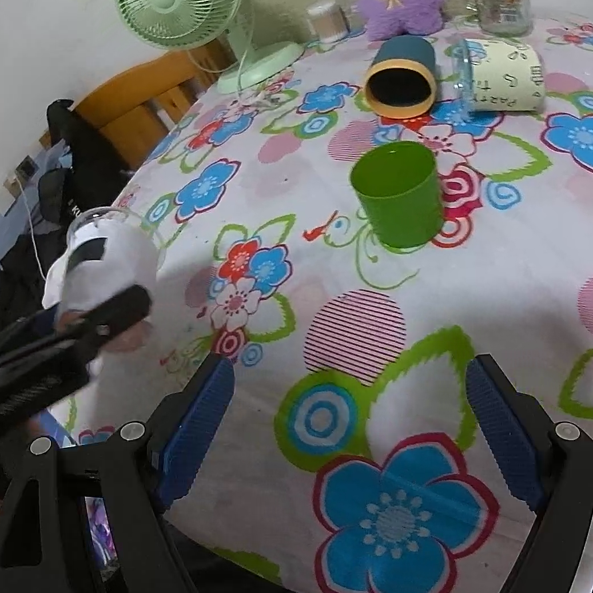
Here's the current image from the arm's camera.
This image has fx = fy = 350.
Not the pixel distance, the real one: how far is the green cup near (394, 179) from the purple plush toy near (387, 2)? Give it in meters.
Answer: Around 0.38 m.
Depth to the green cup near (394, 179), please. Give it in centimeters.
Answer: Around 22 cm.
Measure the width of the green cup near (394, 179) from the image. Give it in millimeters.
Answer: Around 46 mm.
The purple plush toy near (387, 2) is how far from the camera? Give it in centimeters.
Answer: Around 41 cm.
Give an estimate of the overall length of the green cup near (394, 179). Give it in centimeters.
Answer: Around 7 cm.
